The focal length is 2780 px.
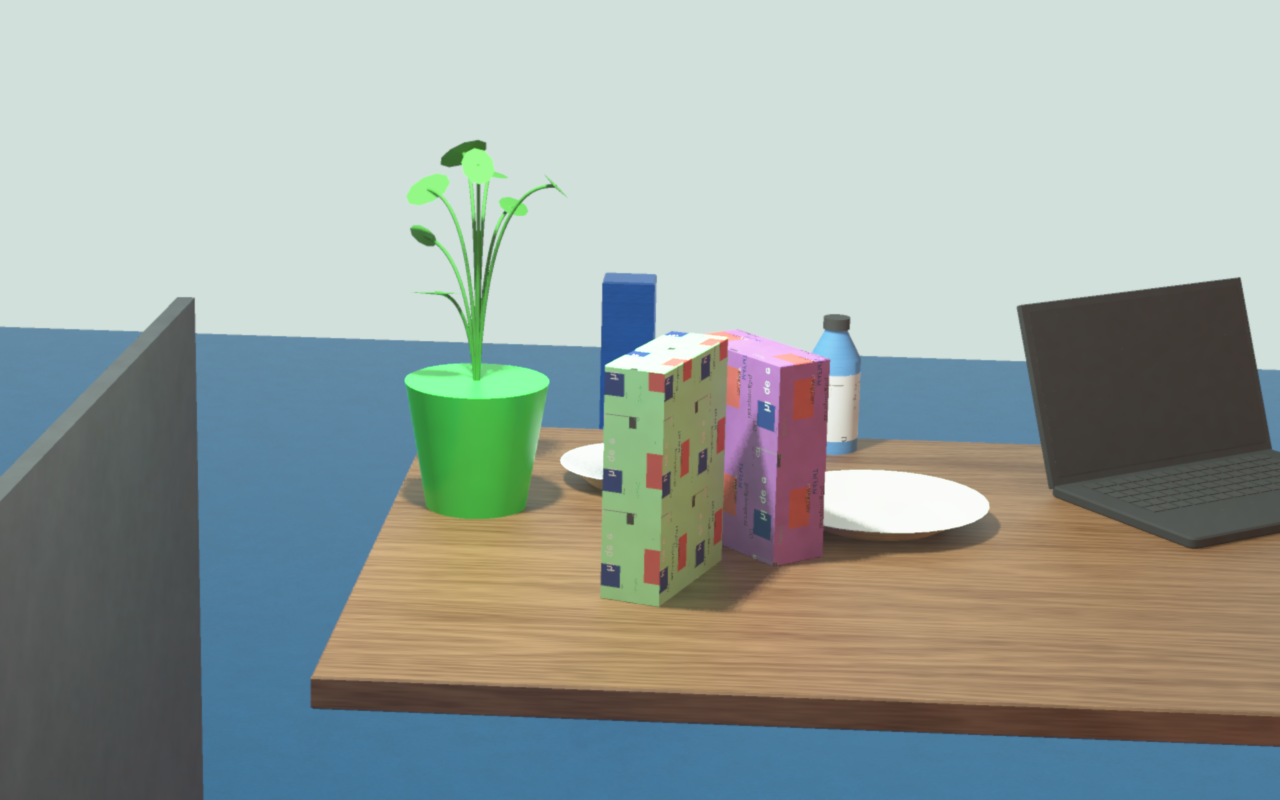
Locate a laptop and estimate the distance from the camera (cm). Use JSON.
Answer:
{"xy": [1155, 410], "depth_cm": 303.9}

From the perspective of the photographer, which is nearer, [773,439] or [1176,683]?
[1176,683]

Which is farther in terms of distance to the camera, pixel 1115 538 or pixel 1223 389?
pixel 1223 389

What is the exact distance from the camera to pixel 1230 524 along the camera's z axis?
2.831 metres

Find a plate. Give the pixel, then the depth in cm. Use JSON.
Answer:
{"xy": [896, 505], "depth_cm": 289.7}

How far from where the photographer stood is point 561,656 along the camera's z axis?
243.7 centimetres

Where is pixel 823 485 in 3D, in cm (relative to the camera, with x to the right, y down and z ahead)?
(17.9, 8.3, 271.3)

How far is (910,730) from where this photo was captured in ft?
7.740

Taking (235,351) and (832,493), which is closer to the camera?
(832,493)

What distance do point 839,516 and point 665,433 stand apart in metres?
0.377

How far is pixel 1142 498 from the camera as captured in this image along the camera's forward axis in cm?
291.2

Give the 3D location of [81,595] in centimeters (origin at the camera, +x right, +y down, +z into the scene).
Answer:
(-53.9, 18.9, 268.5)

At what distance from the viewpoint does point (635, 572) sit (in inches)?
101.31

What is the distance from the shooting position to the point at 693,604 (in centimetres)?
258.3

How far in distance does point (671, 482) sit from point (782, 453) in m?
0.156

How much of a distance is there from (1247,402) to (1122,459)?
0.653 feet

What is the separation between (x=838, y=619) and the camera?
255.1 centimetres

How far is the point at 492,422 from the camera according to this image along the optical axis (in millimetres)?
2788

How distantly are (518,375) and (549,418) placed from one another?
400.3 cm
